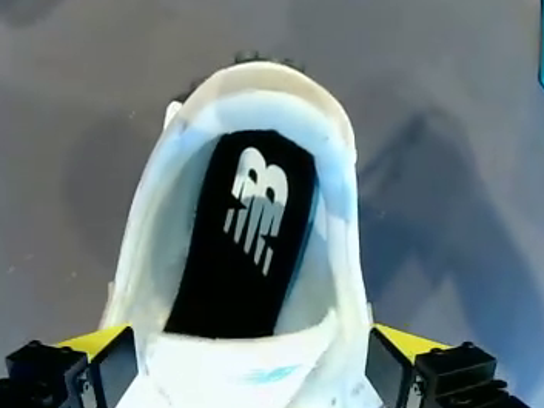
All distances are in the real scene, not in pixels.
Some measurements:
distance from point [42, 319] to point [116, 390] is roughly 15.2 centimetres
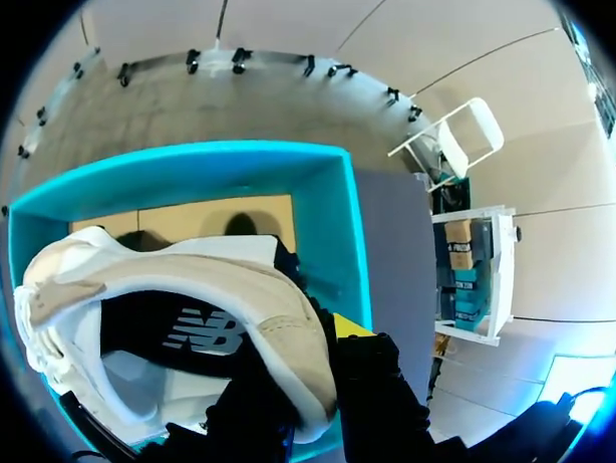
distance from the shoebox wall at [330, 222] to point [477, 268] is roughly 127.4 centimetres
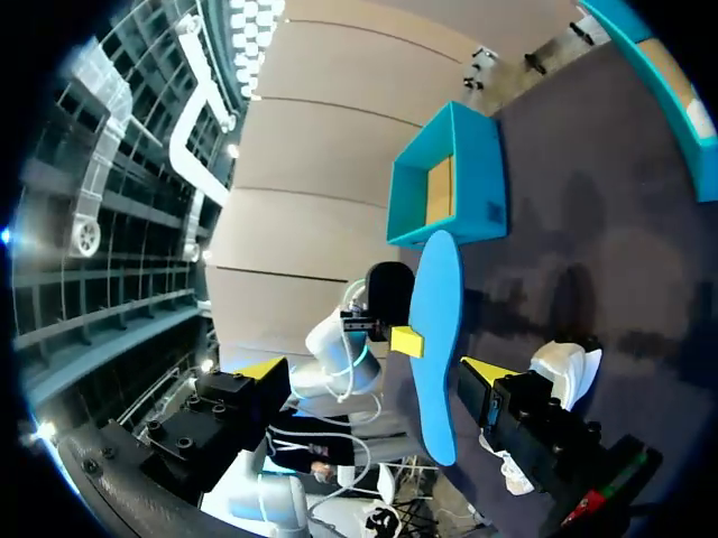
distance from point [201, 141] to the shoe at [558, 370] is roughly 679.3 centimetres
